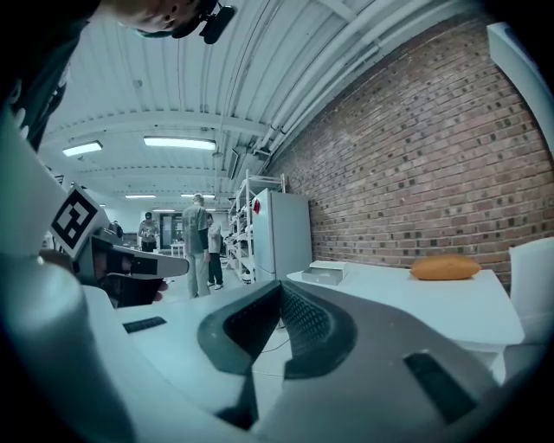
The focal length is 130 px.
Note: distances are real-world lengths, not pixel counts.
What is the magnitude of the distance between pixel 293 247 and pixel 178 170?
3669 millimetres

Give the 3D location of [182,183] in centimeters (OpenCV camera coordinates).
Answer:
(-326.5, -113.2, 369.4)

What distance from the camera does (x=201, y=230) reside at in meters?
1.55

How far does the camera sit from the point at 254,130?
186.6 cm

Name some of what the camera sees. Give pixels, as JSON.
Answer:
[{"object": "container", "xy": [327, 275]}, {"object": "package", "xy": [446, 268]}]

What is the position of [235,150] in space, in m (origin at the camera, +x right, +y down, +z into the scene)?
(-0.857, -1.309, 2.293)

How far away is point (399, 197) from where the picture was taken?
2.380 feet

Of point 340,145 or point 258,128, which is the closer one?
point 340,145

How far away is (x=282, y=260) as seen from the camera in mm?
1280

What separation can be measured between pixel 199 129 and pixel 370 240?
9.551 ft

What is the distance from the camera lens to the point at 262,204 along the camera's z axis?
4.477ft

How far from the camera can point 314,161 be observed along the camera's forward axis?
151.5 cm

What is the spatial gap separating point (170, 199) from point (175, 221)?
2.662 feet

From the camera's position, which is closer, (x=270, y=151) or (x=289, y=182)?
(x=289, y=182)

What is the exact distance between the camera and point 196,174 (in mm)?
3160

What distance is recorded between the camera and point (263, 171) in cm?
294.6

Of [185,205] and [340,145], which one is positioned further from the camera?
[185,205]

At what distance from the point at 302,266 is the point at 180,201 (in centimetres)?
492.2
